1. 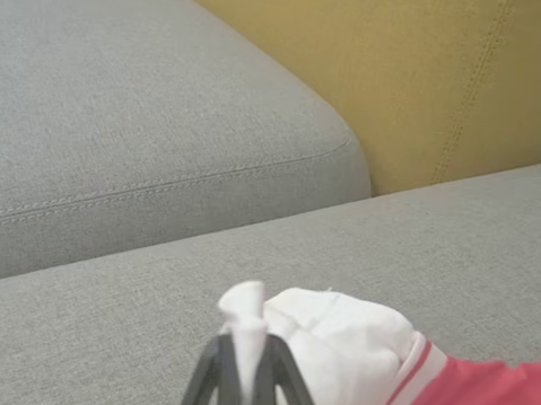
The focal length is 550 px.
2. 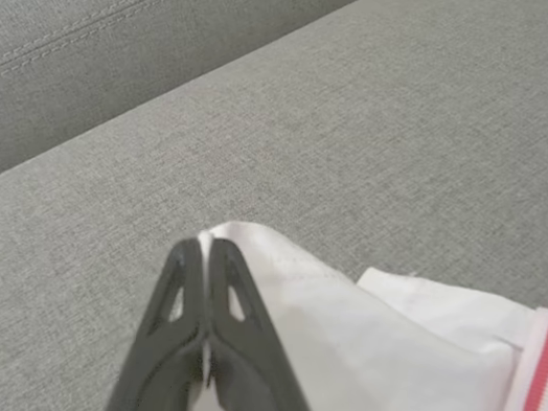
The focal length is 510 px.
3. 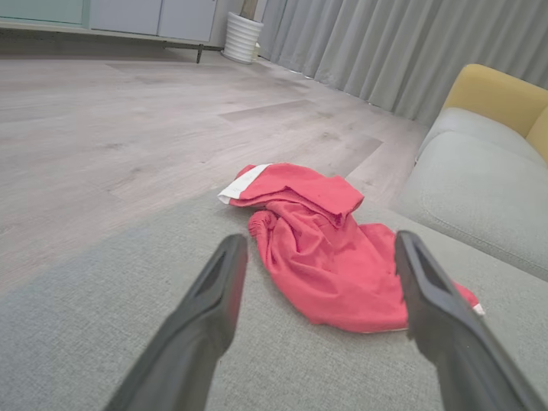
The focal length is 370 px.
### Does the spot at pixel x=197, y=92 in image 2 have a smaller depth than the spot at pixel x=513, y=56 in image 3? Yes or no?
yes

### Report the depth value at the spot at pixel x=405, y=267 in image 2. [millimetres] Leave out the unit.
174

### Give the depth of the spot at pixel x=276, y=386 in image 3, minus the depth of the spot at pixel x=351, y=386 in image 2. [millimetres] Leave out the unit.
105

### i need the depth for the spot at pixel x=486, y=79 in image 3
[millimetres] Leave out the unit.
2552

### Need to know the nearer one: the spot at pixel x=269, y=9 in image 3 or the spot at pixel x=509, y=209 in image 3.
spot at pixel x=509, y=209 in image 3

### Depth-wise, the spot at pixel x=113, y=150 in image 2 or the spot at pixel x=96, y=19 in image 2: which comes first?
spot at pixel x=113, y=150 in image 2

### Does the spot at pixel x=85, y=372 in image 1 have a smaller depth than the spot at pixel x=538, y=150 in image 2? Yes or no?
no

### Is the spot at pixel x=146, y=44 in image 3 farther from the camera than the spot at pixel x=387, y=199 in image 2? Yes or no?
yes

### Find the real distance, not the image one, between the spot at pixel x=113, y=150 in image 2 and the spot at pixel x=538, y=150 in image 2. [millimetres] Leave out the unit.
170

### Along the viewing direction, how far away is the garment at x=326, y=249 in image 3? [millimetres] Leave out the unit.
338

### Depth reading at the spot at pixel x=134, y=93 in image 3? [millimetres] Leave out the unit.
1881

